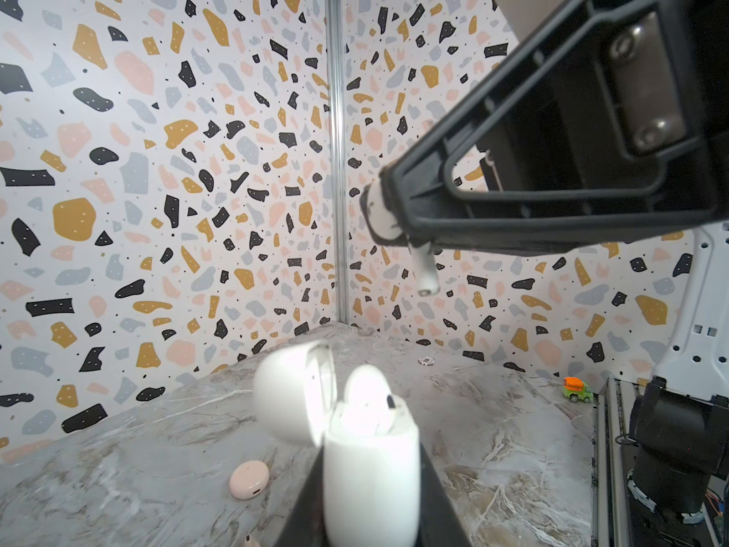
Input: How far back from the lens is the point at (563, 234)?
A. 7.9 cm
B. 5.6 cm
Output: A. 7.9 cm
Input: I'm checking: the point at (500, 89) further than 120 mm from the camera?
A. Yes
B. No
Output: B. No
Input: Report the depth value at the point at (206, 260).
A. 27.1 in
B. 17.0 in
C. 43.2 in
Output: A. 27.1 in
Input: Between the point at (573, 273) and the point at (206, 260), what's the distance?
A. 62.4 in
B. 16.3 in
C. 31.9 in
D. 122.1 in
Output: C. 31.9 in
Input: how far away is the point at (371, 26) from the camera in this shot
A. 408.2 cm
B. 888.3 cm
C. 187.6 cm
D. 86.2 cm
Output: D. 86.2 cm
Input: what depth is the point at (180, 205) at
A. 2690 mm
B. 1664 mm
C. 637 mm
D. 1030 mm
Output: C. 637 mm
